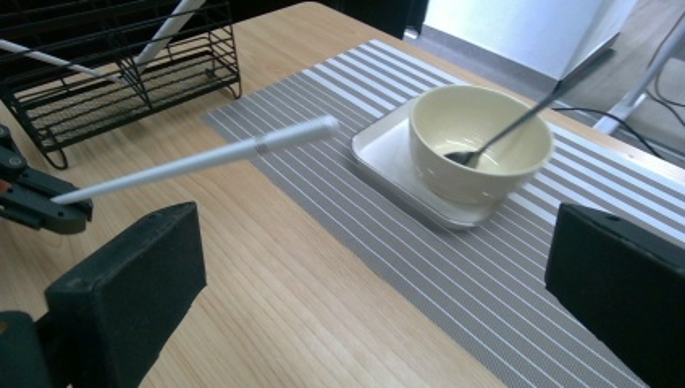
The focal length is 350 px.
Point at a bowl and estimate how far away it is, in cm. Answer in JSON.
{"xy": [459, 115], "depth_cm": 34.4}
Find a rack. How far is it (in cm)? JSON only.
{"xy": [70, 104], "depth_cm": 40.1}
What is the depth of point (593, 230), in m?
0.071
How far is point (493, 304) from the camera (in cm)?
26.1
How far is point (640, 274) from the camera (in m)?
0.062
